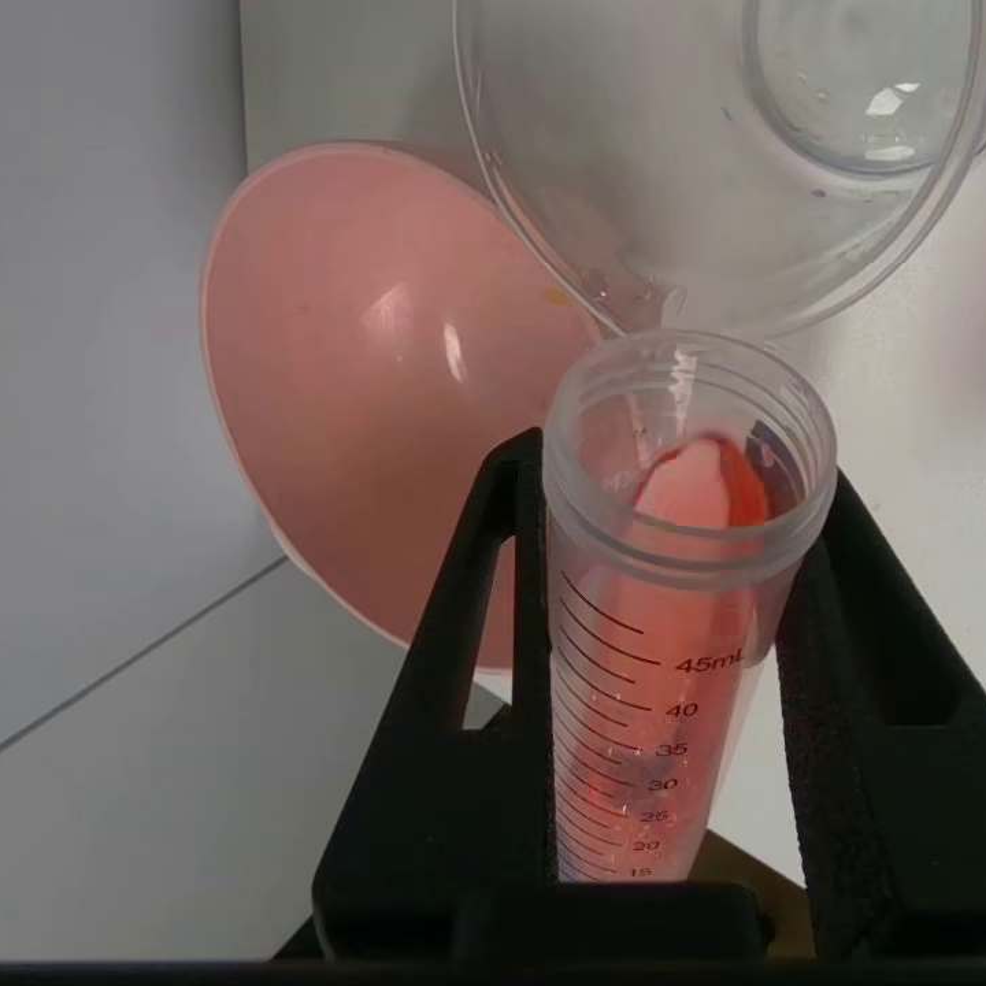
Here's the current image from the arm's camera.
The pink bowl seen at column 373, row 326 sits 0.29 metres from the camera.
